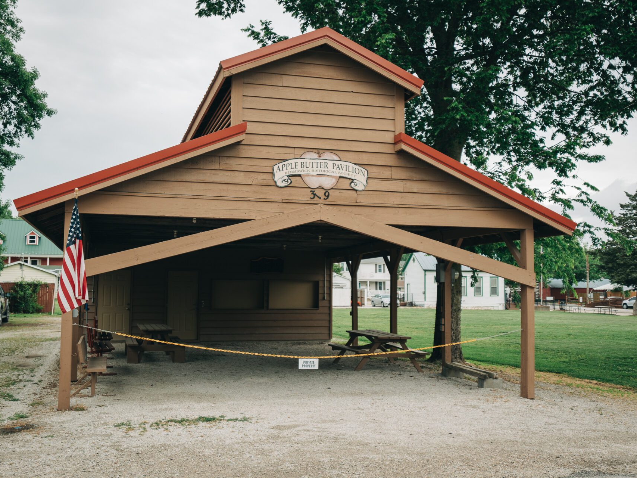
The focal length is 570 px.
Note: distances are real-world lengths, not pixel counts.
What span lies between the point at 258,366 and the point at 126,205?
214 inches

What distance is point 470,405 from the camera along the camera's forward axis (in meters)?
8.48

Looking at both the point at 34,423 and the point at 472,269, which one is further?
the point at 472,269

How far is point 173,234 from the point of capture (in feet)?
43.8

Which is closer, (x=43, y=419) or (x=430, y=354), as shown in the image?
(x=43, y=419)

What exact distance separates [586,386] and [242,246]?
30.7 ft

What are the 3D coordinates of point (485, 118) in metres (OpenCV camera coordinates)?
(3.55, -2.57, 12.17)

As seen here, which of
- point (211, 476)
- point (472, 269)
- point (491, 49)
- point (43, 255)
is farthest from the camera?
point (43, 255)

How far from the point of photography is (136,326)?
15.7m

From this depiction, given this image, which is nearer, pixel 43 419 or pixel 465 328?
pixel 43 419

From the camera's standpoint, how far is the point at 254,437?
20.6 feet

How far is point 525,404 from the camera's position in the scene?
28.3ft

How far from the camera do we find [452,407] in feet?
27.2

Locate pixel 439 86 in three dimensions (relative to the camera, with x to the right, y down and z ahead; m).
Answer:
(2.88, -3.64, 13.63)

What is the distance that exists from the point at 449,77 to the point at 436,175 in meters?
5.15

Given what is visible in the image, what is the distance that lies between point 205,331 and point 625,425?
11.6 meters

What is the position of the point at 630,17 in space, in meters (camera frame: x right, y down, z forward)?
(6.77, -4.81, 12.51)

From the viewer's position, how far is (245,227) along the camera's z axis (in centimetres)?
819

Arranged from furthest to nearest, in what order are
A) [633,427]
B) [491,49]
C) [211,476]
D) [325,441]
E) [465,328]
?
1. [465,328]
2. [491,49]
3. [633,427]
4. [325,441]
5. [211,476]

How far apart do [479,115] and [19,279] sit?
35.2 meters

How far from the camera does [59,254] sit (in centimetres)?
5047

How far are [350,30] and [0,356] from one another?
36.6 feet

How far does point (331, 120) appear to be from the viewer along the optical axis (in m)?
8.91
